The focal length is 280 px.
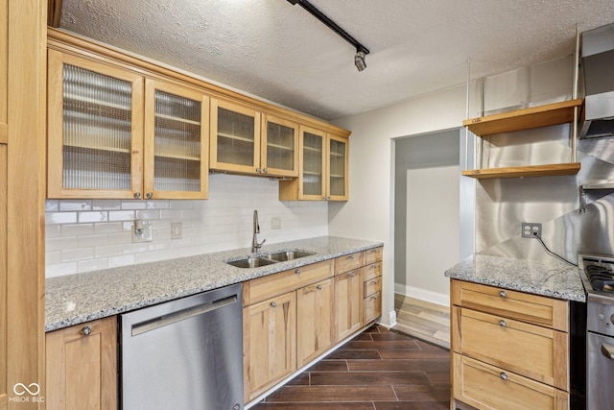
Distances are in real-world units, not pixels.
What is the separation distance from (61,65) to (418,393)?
2958 millimetres

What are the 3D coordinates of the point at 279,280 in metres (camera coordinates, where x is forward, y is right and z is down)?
(1.93, -0.19, 0.53)

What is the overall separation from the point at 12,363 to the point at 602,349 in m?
2.25

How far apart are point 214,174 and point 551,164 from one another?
2459mm

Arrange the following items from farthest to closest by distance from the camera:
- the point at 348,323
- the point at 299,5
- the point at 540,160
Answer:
1. the point at 348,323
2. the point at 540,160
3. the point at 299,5

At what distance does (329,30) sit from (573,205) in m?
2.04

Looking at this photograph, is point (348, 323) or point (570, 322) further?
point (348, 323)

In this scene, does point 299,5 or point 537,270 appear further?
point 537,270

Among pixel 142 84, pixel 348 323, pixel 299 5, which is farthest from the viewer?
pixel 348 323

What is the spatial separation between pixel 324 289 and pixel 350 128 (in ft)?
6.28

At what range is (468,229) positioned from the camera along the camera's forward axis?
2367 mm

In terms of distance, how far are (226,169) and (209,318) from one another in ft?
3.48

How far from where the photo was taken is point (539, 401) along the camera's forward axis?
1471 mm

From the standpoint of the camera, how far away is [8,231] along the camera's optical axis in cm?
73

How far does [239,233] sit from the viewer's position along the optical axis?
2529mm

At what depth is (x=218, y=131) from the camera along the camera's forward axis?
2.06 meters

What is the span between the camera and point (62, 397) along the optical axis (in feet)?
3.64

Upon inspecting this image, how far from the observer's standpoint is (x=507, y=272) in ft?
5.82

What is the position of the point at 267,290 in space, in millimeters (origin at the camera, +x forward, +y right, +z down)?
(1853, -268, 575)

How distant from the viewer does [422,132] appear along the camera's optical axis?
8.81 feet

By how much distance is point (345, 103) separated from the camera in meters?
2.86

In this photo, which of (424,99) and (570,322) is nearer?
(570,322)

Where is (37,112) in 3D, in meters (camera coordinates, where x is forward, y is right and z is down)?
(0.76, -0.75, -0.26)
